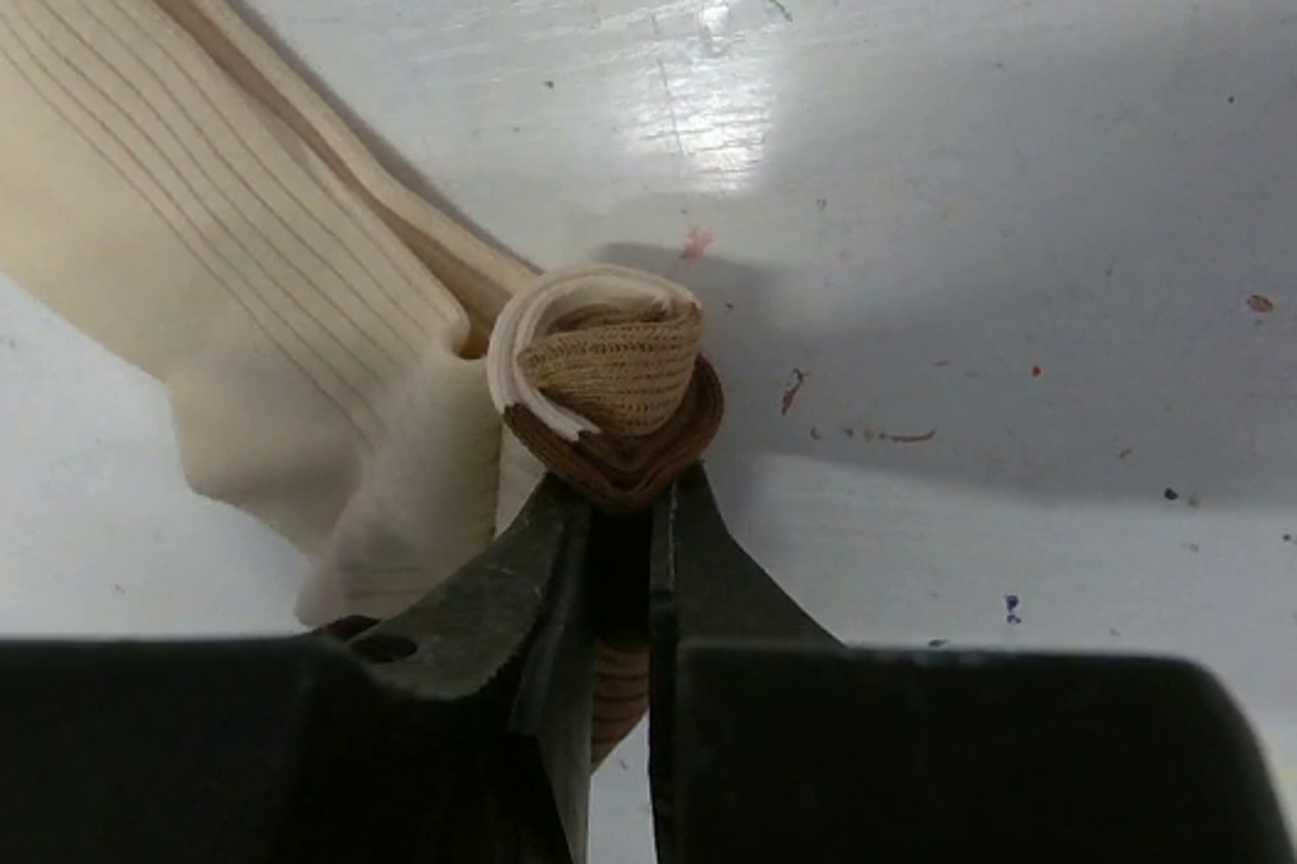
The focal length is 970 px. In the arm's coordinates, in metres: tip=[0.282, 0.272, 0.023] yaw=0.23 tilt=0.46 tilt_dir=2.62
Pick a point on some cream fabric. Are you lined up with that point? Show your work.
Cream fabric: pixel (70, 99)
Where the gripper would land: (662, 424)
Gap right in the picture ≈ -0.095 m
Gap up in the picture ≈ 0.049 m
Picture right, in the arm's axes = (cos(yaw), sin(yaw)) = (cos(0.23), sin(0.23)) = (0.974, 0.228)
Picture up, in the arm's axes = (-sin(yaw), cos(yaw)) = (-0.228, 0.974)
Move = gap right × picture right + gap up × picture up = -0.095 × (0.974, 0.228) + 0.049 × (-0.228, 0.974) = (-0.104, 0.026) m
Target = tip + move = (0.282, 0.272) + (-0.104, 0.026) = (0.178, 0.298) m
Distance to move = √((-0.104)² + 0.026²) = 0.107 m
Lined up (within 0.02 m)? 0.107 ≥ 0.02, so no
